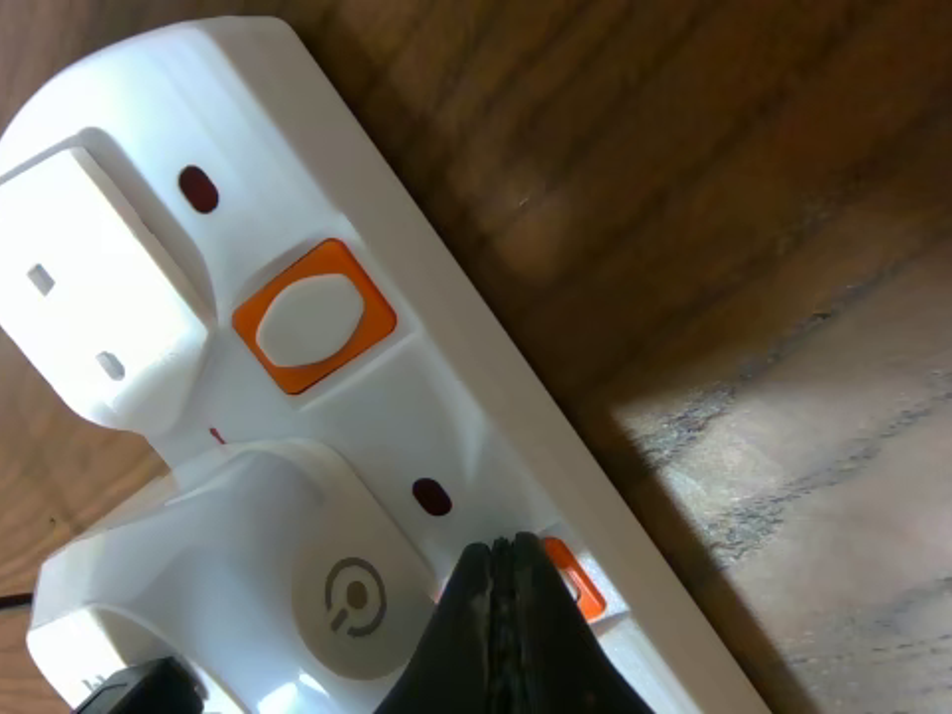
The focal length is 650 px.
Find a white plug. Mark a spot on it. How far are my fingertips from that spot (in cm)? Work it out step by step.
Where the fingertips would meet: pixel (474, 589), depth ~ 9.5 cm
White plug: pixel (92, 300), depth ~ 10.1 cm
Ahead = object depth - fingertip depth = 10.1 - 9.5 = 0.6 cm
Right of the fingertips ~ -6.0 cm
Down from the fingertips ~ -4.3 cm
Distance = sqrt(ahead**2 + right**2 + down**2) = sqrt(0.6**2 + (-6.0)**2 + (-4.3)**2) = 7.4 cm
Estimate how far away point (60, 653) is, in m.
0.09
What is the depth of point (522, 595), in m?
0.08
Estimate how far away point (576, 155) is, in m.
0.09
